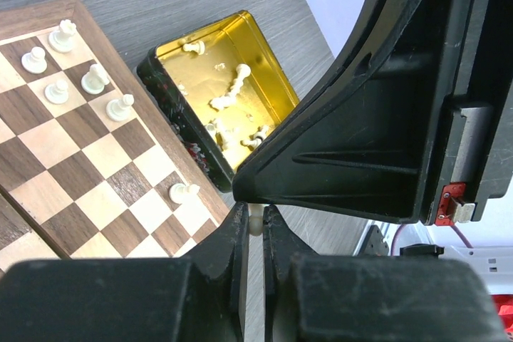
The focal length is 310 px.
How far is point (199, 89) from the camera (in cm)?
37.5
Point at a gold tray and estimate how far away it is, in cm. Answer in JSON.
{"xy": [232, 37], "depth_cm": 42.3}
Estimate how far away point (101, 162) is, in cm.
25.9
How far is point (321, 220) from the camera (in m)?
0.50
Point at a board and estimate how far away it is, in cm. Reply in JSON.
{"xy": [81, 170], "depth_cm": 24.7}
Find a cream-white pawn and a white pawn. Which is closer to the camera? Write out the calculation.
Cream-white pawn: pixel (182, 192), depth ≈ 29.9 cm
White pawn: pixel (33, 58), depth ≈ 23.0 cm
Depths: 23.0 < 29.9
Closer to the camera: white pawn
